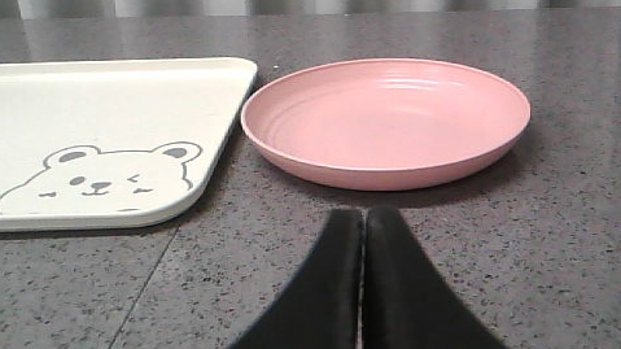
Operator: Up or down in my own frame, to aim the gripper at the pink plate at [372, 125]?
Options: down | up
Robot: down
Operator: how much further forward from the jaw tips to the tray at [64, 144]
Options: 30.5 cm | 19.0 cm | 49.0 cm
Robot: 30.5 cm
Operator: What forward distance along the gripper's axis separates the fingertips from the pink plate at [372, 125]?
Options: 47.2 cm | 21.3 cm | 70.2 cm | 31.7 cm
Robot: 31.7 cm
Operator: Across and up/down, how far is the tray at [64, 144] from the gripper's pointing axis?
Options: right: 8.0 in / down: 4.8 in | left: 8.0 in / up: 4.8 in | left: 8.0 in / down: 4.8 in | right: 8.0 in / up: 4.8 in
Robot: left: 8.0 in / down: 4.8 in
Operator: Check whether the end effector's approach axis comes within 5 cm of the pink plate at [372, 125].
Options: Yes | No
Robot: No
